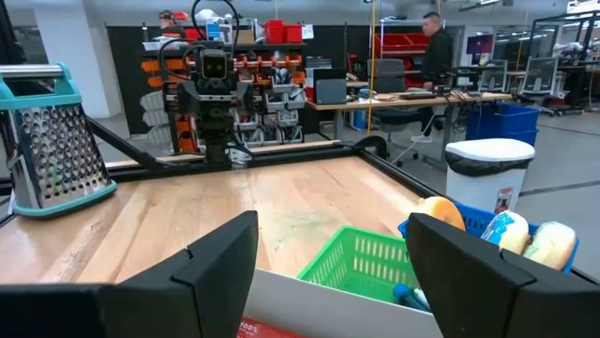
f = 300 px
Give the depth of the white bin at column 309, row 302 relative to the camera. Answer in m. Approximately 0.24m.
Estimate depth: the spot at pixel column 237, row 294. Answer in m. 0.08m or so.
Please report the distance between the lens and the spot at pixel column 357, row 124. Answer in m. Its depth is about 4.25m.
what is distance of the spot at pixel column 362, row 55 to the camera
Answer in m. I'd say 5.00m.
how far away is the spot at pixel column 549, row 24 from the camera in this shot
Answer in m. That's 5.02m.
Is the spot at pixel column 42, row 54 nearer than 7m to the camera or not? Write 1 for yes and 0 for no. 1
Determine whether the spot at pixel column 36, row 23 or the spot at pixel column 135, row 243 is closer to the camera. The spot at pixel column 135, row 243 is closer.
